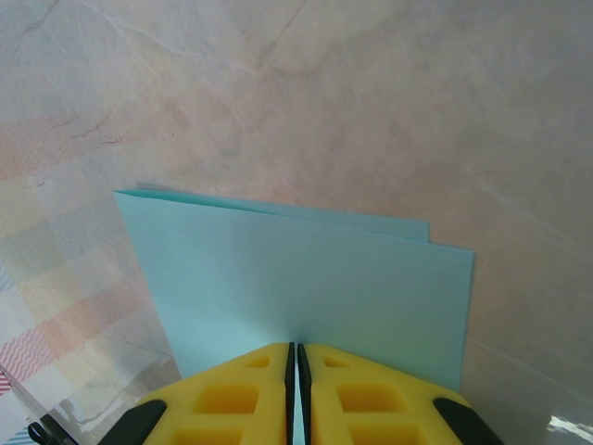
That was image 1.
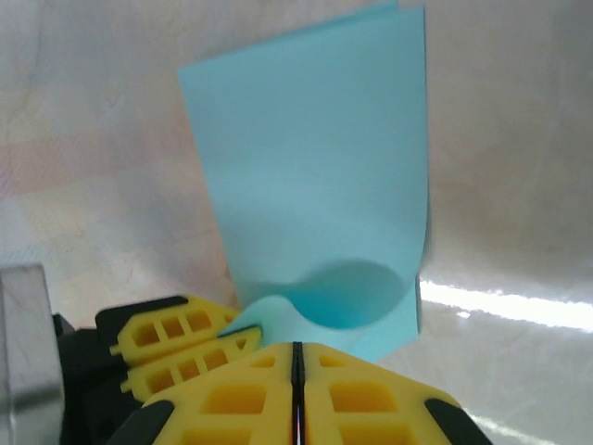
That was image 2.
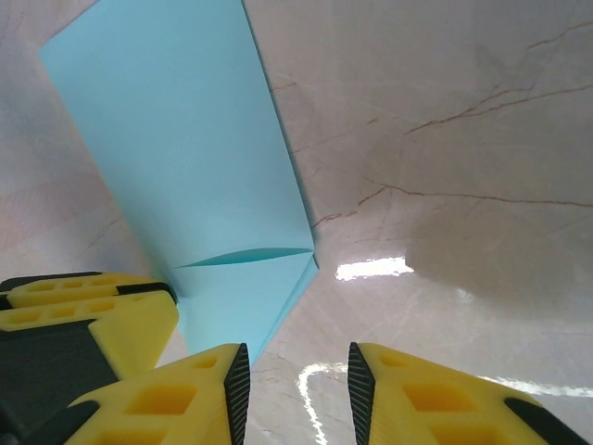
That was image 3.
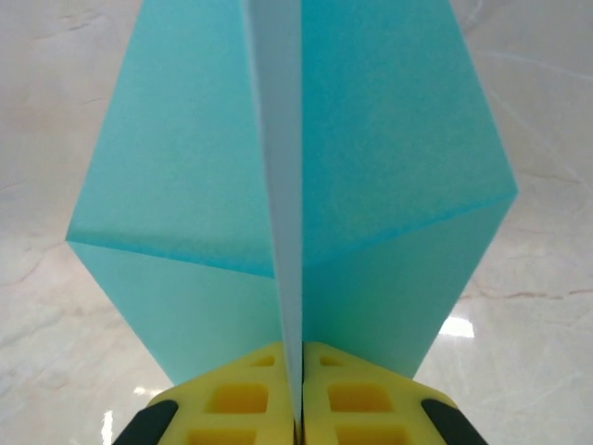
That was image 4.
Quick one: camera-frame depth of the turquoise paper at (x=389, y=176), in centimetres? I'd say 8.8 cm.
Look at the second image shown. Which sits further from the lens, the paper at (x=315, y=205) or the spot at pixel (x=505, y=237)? The paper at (x=315, y=205), I'd say.
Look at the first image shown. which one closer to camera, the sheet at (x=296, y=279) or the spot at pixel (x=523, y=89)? It looks like the spot at pixel (x=523, y=89) is nearer.
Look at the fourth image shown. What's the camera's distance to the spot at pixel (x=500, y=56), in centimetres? About 10.6 cm.
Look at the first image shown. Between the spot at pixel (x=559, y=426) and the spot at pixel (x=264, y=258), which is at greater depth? That's the spot at pixel (x=264, y=258).
